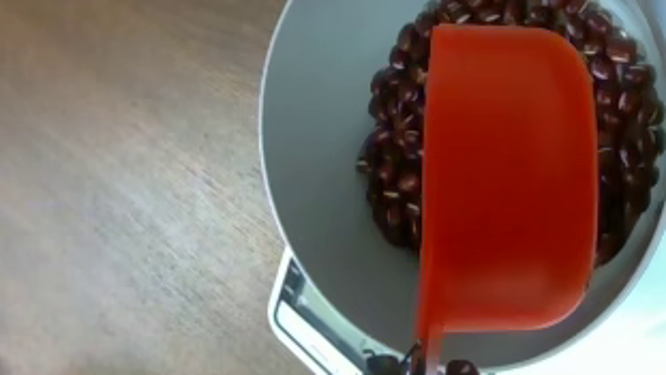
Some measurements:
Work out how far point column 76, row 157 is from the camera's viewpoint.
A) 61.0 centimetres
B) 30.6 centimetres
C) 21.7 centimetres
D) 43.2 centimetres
D)
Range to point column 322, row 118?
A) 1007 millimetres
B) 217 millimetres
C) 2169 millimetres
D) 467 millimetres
B)
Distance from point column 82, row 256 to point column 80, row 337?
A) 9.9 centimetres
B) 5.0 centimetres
B)
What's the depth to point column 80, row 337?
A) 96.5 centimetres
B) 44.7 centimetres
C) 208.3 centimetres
B)
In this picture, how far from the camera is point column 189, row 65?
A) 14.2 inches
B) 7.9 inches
A)
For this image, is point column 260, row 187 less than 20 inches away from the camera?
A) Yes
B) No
A)
